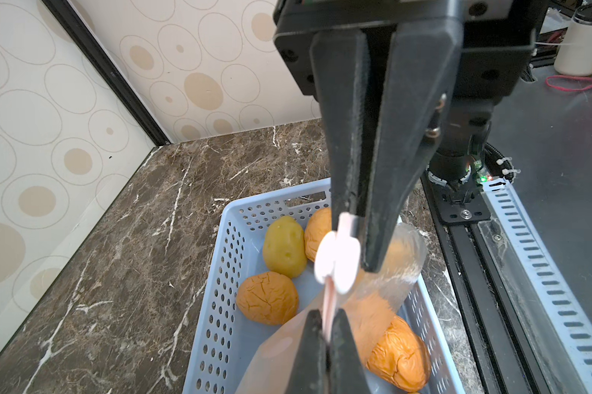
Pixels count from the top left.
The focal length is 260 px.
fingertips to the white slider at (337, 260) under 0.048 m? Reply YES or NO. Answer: YES.
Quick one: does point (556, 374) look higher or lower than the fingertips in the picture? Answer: Lower.
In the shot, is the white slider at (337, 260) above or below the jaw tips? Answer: Above.
